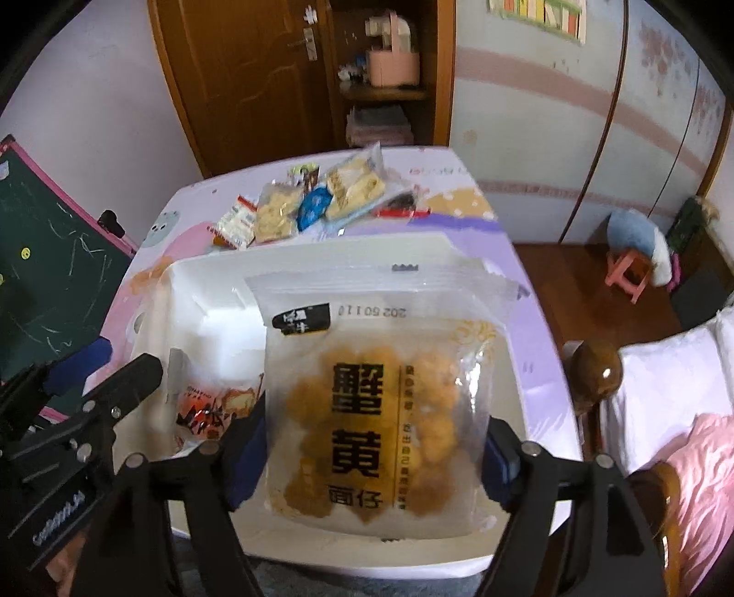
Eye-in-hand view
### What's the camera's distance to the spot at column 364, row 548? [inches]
Approx. 6.5 inches

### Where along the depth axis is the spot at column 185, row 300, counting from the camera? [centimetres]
Approx. 26.7 centimetres

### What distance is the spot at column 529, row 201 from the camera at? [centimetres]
Approx. 102.0 centimetres

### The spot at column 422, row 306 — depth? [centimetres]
Approx. 8.4 centimetres

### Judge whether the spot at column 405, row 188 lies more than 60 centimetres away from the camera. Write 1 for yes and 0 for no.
0

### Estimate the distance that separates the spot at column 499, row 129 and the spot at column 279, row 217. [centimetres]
Approx. 88.2 centimetres

